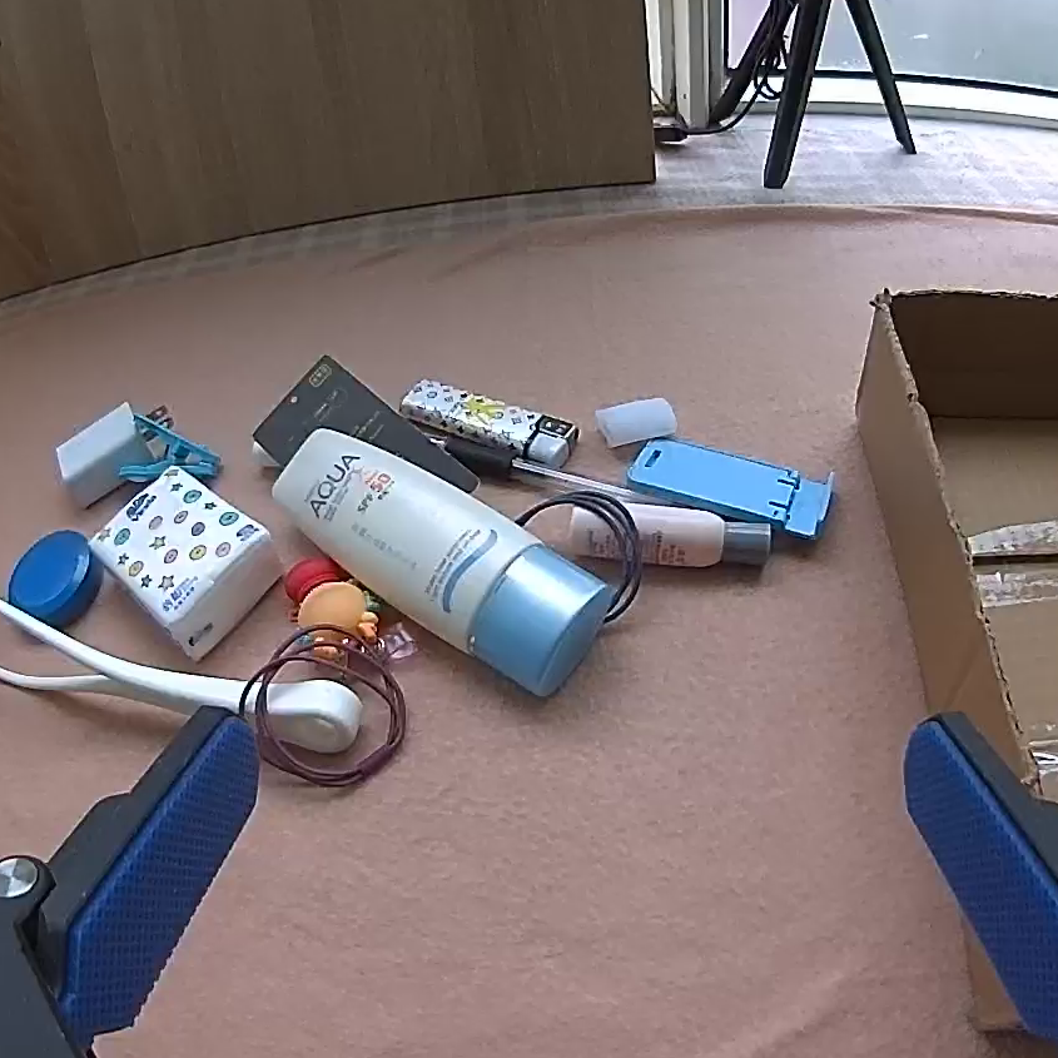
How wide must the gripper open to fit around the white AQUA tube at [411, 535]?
46 millimeters
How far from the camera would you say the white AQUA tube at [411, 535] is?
260 millimeters
